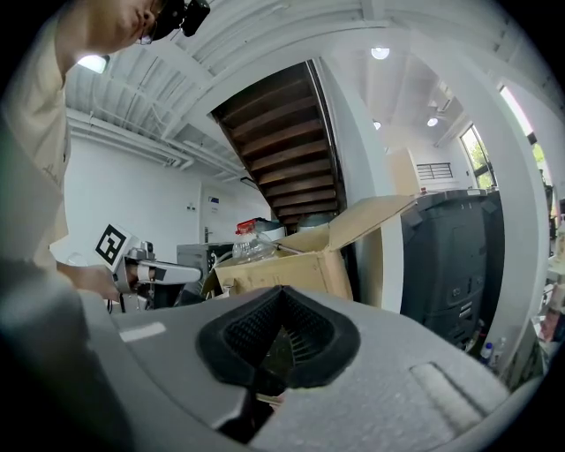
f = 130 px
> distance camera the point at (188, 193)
roughly 85.7 inches
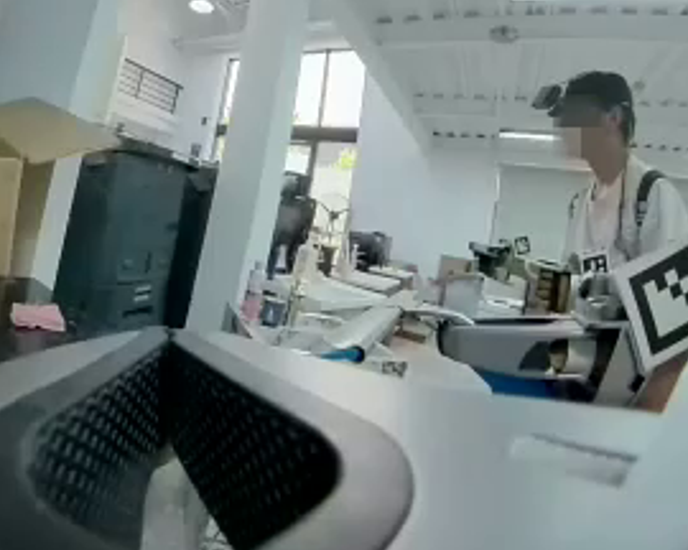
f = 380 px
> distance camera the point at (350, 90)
roughly 247.4 inches
